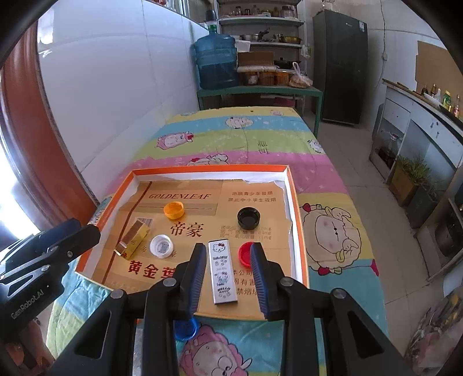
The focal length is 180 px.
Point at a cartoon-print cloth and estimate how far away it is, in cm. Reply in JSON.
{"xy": [235, 135], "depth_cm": 44.8}
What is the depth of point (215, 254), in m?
0.20
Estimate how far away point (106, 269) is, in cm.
20.4
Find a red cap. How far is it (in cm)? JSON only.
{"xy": [245, 250], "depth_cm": 20.5}
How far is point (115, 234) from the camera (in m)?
0.24
